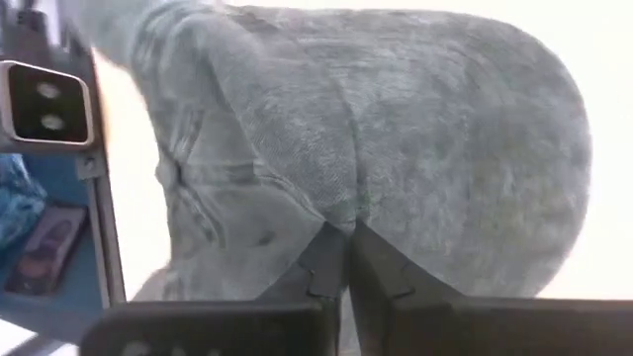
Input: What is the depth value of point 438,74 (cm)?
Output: 12.2 cm.
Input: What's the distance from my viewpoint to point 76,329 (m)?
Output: 0.229 m.
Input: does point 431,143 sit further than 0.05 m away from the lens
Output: Yes.
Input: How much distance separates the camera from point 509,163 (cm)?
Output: 12.8 cm.
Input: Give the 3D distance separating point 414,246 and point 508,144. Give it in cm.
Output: 5.6 cm.
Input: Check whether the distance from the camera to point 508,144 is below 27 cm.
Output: Yes.
